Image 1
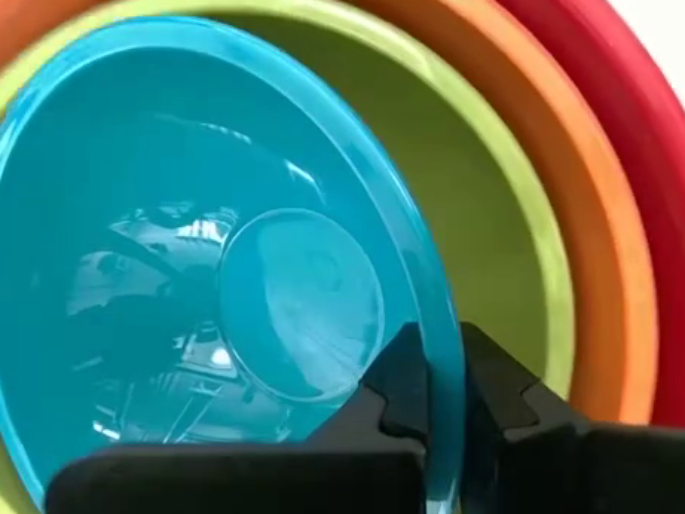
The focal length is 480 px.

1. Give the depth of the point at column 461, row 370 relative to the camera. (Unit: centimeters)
7.8cm from the camera.
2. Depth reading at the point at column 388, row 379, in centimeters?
Roughly 7.5cm.
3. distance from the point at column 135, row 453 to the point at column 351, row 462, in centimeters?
It comes to 1.6cm.
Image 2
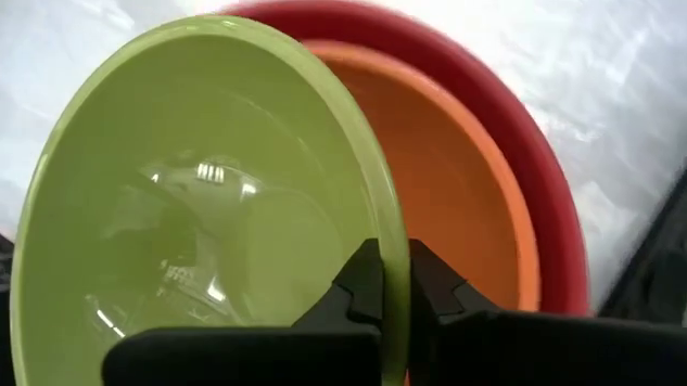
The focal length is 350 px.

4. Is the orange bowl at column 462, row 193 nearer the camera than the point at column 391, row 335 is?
no
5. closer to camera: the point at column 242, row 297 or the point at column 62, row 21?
I'd say the point at column 242, row 297.
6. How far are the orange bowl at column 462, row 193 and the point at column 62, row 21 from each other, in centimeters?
Just about 46.6cm.
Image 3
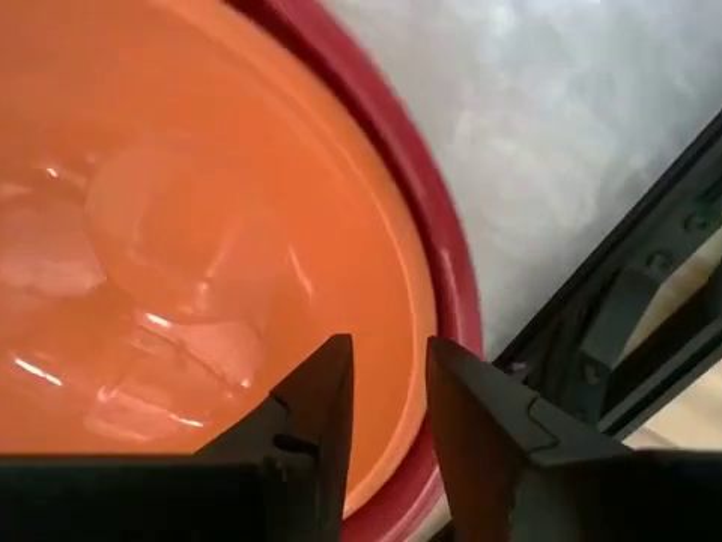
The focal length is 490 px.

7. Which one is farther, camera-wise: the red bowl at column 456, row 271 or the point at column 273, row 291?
The more distant is the point at column 273, row 291.
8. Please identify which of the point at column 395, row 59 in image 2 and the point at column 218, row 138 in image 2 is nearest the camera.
That's the point at column 218, row 138 in image 2.
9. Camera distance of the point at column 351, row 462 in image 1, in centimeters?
The camera is 3.4cm from the point at column 351, row 462 in image 1.
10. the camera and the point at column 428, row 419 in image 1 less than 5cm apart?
no
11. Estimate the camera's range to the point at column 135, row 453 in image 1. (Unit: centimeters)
I'd say 3.6cm.
